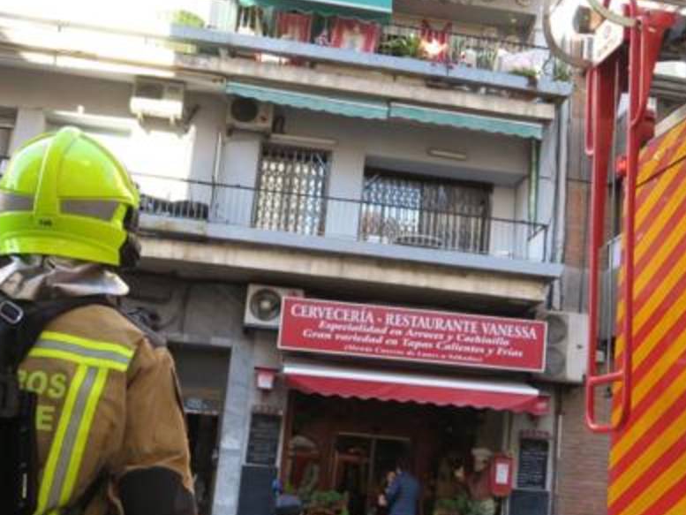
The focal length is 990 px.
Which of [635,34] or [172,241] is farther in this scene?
[172,241]

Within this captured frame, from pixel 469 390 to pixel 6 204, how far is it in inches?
482

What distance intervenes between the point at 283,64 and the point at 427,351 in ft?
15.9

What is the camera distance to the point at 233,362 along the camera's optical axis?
48.1 feet

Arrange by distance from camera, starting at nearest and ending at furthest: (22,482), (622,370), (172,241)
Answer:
1. (22,482)
2. (622,370)
3. (172,241)

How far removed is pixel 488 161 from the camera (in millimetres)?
15709

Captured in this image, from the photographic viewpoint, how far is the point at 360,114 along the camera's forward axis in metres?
14.6

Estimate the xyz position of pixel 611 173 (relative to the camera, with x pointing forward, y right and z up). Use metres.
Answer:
(2.90, 0.80, 0.25)

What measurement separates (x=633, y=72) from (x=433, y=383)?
1184 cm

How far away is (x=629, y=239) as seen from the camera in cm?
243

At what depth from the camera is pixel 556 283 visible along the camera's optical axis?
50.7ft

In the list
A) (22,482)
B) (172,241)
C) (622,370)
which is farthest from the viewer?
(172,241)

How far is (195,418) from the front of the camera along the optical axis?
15.0 m

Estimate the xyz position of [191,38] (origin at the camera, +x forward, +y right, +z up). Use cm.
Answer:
(1462, -220, 319)

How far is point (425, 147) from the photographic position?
1563cm

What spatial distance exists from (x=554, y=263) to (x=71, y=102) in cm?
765

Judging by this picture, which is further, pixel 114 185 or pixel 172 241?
pixel 172 241

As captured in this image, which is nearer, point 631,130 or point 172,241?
point 631,130

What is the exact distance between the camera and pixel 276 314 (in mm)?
14618

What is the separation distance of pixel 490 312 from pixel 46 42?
7.65m

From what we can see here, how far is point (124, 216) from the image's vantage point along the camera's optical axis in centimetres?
223

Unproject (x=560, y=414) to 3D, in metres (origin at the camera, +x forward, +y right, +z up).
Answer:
(15.00, 3.35, -2.43)

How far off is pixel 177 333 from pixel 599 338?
12.4 metres
